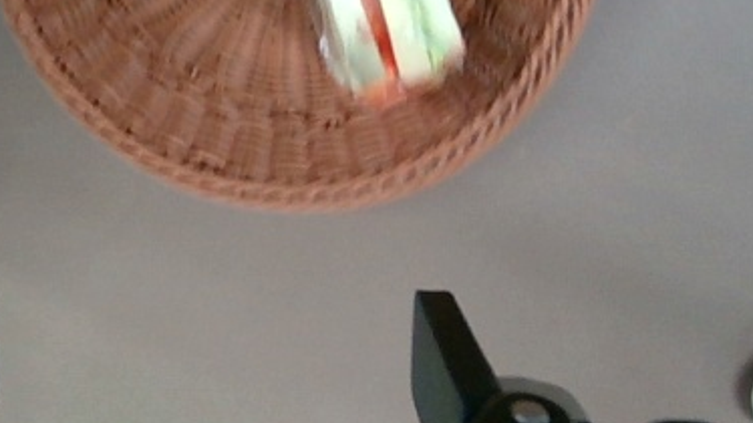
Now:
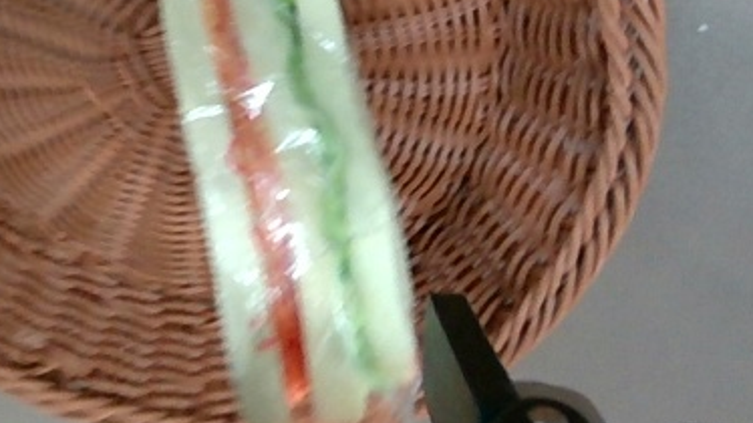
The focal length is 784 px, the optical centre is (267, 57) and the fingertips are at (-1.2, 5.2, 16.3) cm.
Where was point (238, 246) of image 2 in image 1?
out of view
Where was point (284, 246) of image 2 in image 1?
out of view
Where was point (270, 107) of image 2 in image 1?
out of view
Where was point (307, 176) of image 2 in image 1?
out of view
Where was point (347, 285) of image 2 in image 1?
[413, 0]
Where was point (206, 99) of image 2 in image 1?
out of view
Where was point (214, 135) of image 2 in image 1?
out of view
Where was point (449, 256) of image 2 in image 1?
[482, 46]
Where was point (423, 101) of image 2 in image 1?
out of view
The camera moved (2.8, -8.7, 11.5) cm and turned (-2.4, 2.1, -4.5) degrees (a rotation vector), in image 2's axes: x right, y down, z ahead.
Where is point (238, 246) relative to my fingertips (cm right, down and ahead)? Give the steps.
Same point in image 1: out of view, so can't triangulate
Depth ~ 19.7 cm
Right of the camera = (x - centre x) * depth / focal length = (238 - 267) * 19.7 / 784 = -0.7 cm
Down from the camera = (y - centre y) * depth / focal length = (246 - 57) * 19.7 / 784 = 4.7 cm
Offset = (right, down, depth) - fingertips = (-0.7, 4.7, 19.7) - (-1.2, 5.2, 16.3) = (0.5, -0.5, 3.4) cm
Between the fingers? no
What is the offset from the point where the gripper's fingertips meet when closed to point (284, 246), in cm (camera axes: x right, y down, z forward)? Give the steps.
Same point in image 1: out of view, so can't triangulate
Depth ~ 19.5 cm
Right of the camera = (x - centre x) * depth / focal length = (284 - 267) * 19.5 / 784 = 0.4 cm
Down from the camera = (y - centre y) * depth / focal length = (246 - 57) * 19.5 / 784 = 4.7 cm
Offset = (right, down, depth) - fingertips = (0.4, 4.7, 19.5) - (-1.2, 5.2, 16.3) = (1.6, -0.5, 3.2) cm
Between the fingers? no
